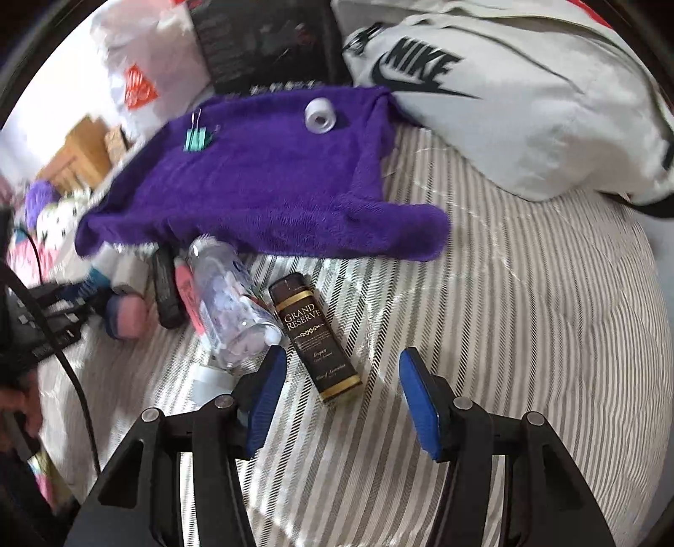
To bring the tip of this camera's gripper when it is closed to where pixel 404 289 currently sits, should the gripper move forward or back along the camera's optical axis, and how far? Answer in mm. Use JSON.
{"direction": "forward", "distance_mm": 22}

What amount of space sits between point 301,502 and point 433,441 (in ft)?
0.29

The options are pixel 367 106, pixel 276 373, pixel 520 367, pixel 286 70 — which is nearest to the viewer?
pixel 276 373

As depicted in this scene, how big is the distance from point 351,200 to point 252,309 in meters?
0.08

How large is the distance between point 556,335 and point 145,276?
1.042 ft

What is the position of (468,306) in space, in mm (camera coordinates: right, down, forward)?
(76, 12, 142)

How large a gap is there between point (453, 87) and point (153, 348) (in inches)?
12.22

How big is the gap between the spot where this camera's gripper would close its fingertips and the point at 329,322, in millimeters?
25

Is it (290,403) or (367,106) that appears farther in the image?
(367,106)

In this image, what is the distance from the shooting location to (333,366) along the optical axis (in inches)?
5.02

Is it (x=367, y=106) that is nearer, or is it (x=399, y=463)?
(x=399, y=463)

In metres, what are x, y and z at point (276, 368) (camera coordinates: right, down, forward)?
(-0.027, 0.034, 0.100)

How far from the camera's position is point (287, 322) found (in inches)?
5.55

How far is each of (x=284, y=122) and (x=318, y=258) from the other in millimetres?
201

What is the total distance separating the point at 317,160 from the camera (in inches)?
8.29

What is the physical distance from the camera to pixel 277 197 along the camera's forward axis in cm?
19.3

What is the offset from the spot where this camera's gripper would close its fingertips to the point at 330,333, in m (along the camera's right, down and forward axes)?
(-0.007, -0.012, 0.006)

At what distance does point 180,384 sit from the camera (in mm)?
135

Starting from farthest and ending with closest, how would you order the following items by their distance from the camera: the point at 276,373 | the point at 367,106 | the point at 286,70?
the point at 286,70
the point at 367,106
the point at 276,373

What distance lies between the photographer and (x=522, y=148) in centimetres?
14.0

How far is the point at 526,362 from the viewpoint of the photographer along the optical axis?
0.399 feet

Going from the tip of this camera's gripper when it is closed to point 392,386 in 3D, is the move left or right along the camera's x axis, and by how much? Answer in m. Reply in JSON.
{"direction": "right", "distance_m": 0.025}

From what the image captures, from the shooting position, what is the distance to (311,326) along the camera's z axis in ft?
0.45

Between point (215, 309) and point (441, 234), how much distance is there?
5.18 inches

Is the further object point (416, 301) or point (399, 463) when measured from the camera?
point (416, 301)

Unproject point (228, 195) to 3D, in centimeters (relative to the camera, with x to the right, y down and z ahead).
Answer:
(-10.1, -8.1, 20.4)

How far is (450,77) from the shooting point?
5.82 inches
